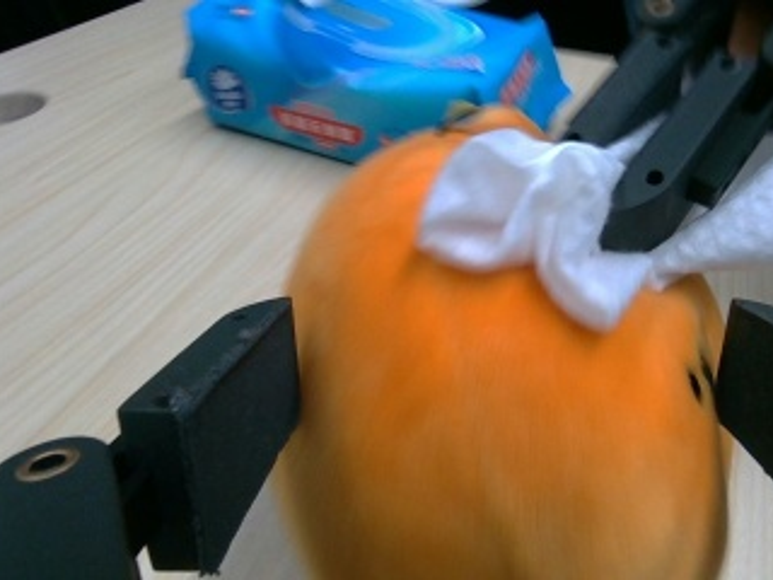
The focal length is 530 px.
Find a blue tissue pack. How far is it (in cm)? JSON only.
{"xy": [327, 76], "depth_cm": 27.2}
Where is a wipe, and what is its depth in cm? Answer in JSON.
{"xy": [515, 209], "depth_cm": 9.0}
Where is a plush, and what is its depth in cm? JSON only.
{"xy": [506, 453], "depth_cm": 8.5}
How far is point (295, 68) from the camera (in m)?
0.28
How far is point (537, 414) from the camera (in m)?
0.09
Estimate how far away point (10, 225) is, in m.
0.26
